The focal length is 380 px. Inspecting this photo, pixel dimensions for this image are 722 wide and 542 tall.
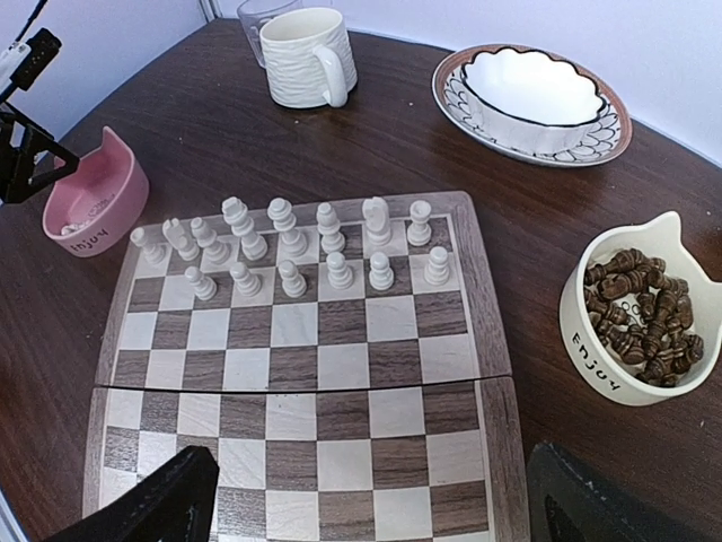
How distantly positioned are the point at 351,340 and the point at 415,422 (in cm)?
6.3

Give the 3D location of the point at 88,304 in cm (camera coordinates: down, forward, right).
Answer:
(3.4, 29.1, -26.0)

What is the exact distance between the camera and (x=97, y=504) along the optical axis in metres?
0.18

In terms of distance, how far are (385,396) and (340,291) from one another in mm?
74

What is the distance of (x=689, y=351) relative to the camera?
0.635ft

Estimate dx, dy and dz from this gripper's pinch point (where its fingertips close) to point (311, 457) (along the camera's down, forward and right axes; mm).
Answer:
(52, 104, -33)

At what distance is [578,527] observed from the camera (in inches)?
2.69

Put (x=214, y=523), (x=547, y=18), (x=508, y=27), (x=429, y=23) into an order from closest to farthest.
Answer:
(x=214, y=523) → (x=547, y=18) → (x=508, y=27) → (x=429, y=23)

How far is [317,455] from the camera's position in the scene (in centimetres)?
19.7

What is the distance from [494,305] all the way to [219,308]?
0.18 m

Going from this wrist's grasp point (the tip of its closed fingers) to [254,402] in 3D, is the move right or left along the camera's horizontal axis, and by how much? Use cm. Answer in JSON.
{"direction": "left", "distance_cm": 6.9}

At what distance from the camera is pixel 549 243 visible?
0.28 meters

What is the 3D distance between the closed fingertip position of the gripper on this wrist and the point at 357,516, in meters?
0.12

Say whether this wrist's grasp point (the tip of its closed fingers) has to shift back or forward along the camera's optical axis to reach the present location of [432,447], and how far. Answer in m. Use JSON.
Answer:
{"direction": "forward", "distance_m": 0.102}

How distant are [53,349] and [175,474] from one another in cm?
31.6

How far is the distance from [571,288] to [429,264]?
0.10m

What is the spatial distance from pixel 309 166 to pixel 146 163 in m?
0.21

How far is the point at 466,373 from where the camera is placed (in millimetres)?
213

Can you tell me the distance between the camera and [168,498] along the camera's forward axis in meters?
0.07

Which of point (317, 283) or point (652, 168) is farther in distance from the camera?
point (652, 168)

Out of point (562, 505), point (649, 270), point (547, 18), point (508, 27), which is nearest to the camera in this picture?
point (562, 505)

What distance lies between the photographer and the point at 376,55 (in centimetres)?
44.6

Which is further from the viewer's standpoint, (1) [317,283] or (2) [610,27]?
(2) [610,27]

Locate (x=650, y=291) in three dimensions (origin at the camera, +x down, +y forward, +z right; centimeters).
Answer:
(1.8, 23.0, 21.0)

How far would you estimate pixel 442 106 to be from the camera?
12.62 inches

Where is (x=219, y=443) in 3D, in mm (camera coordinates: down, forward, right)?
(105, 203, -89)

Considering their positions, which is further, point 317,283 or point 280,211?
point 317,283
